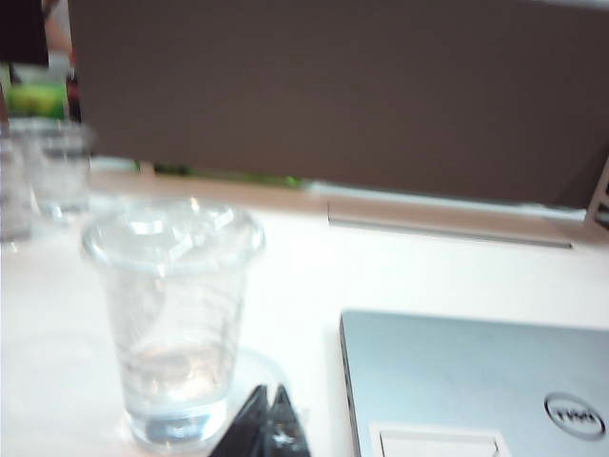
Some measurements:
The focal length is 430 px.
The distance between the lens and the surface at (515, 274) is 54.9 cm.
The distance between the lens and the surface at (541, 180) is 73.2 cm.
The distance between the lens and the surface at (312, 252) is 54.1 cm.
